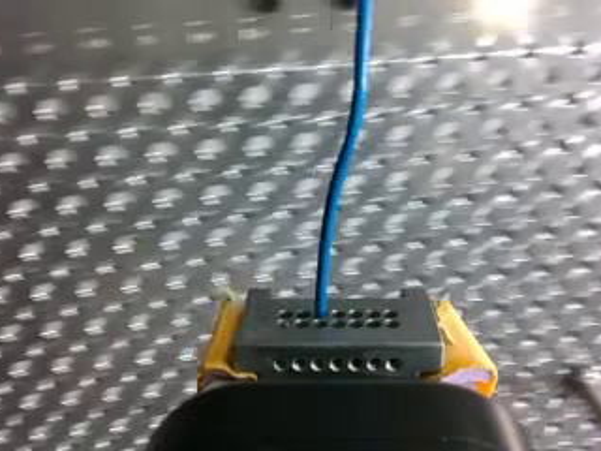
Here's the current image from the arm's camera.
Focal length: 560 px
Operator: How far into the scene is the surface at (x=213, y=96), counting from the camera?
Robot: Approx. 23.0 centimetres
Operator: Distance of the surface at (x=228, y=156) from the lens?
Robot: Approx. 24.0 centimetres
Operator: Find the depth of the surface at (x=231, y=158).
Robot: Approx. 24.0 centimetres
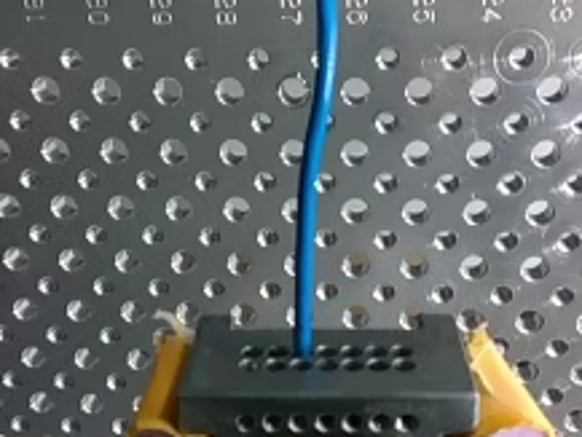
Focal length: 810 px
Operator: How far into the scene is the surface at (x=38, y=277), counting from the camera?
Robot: Approx. 29.1 centimetres
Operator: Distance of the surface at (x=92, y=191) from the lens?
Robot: Approx. 27.6 centimetres
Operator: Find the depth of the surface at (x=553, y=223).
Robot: Approx. 26.3 centimetres
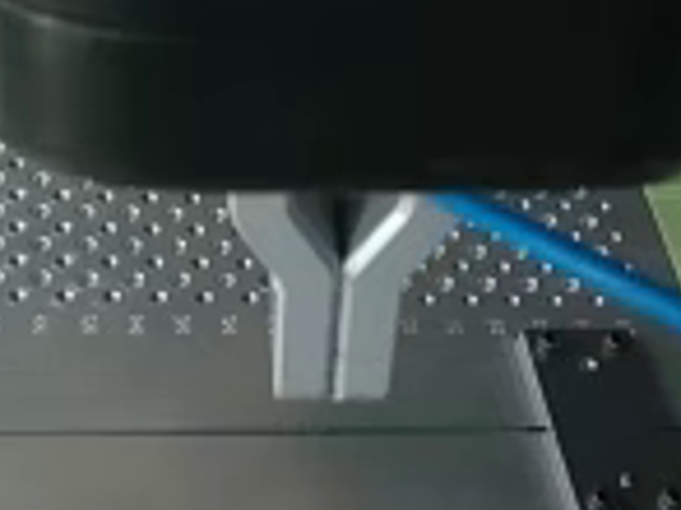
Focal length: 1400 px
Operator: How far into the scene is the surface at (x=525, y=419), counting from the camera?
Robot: Approx. 59.2 centimetres
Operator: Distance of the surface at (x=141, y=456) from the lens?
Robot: Approx. 54.2 centimetres
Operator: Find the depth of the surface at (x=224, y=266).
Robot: Approx. 61.8 centimetres
